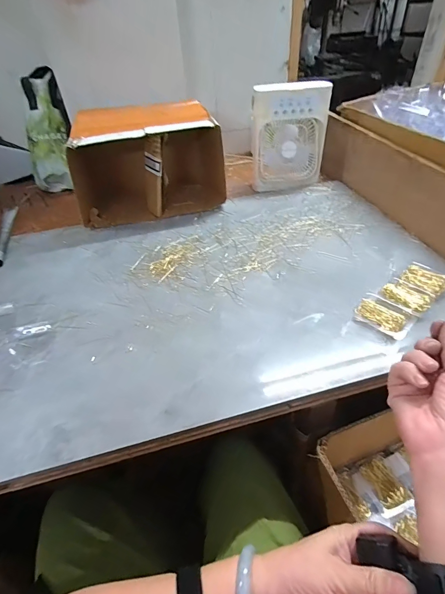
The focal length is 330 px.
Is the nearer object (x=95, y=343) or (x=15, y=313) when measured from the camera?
(x=95, y=343)

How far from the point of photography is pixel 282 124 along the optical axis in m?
0.881

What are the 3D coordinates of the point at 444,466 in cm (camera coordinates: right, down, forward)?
(16.7, 12.7, 24.7)

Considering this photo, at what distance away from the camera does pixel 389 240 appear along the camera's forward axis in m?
0.707

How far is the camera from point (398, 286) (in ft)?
1.859

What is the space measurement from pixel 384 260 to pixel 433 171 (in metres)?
0.190

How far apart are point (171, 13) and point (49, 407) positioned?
998 mm

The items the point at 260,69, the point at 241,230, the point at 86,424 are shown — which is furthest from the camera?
the point at 260,69

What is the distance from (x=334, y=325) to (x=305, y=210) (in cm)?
40.0

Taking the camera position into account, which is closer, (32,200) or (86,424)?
(86,424)

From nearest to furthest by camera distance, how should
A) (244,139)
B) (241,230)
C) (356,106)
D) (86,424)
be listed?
(86,424) < (241,230) < (356,106) < (244,139)

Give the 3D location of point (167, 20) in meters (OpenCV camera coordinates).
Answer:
(-0.146, -0.738, 0.876)

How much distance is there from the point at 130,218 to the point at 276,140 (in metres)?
0.454

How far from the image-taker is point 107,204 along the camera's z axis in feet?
2.800

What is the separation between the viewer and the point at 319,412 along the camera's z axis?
476 mm

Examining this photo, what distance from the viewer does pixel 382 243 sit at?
2.304 feet

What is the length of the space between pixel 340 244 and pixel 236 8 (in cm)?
84.1

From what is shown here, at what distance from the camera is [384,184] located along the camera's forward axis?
769mm

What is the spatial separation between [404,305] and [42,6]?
1039 millimetres

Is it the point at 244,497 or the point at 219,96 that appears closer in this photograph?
the point at 244,497

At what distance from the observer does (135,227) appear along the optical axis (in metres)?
0.819

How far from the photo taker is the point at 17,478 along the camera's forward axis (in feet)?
1.280

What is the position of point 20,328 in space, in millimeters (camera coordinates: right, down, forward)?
(-342, 54, 556)
